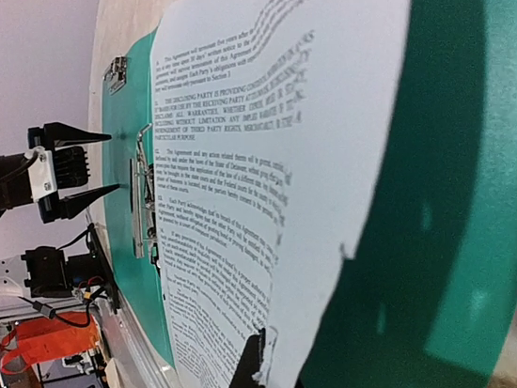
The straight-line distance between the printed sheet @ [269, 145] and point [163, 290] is 16.7 cm.
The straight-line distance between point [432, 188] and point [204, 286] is 14.2 cm.
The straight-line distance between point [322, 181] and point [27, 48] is 65.9 cm.
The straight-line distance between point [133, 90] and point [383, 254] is 27.7 cm.
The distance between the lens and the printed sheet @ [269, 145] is 12.6 cm.
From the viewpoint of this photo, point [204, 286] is 18.3 cm away.
